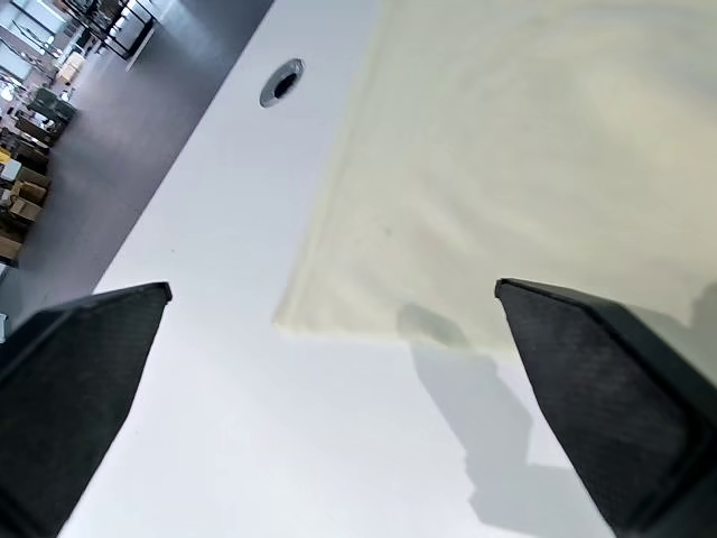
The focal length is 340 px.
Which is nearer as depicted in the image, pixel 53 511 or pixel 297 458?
pixel 53 511

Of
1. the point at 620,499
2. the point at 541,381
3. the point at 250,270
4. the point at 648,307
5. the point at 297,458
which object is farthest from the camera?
the point at 250,270

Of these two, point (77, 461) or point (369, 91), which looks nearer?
point (77, 461)

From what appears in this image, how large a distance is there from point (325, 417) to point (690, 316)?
16.1 centimetres

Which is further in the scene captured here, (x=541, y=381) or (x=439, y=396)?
(x=439, y=396)

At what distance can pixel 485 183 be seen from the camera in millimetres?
188

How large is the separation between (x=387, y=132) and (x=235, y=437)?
0.24 metres

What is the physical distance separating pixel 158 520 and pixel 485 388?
23.5cm

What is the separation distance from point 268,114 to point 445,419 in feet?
1.27

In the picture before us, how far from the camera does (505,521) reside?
121mm

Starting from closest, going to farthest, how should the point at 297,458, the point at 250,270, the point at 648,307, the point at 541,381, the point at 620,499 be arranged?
the point at 620,499, the point at 541,381, the point at 648,307, the point at 297,458, the point at 250,270

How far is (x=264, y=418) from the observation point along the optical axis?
211mm

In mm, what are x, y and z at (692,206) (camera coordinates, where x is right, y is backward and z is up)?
(126, -126, 29)

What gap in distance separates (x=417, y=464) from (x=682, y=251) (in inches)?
5.17

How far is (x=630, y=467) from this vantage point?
0.05 meters

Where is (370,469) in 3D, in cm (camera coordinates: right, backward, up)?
(0.6, -15.9, -8.7)

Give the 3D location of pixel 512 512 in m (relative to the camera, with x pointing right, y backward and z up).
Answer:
(0.055, -0.121, -0.081)

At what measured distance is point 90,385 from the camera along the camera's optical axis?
2.72 inches

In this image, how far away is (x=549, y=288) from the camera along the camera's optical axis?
0.08 metres

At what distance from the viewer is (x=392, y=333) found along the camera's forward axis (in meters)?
0.18

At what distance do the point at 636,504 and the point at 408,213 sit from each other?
0.592 feet

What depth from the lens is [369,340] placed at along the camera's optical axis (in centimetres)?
19.0

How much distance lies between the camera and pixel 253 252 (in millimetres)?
302
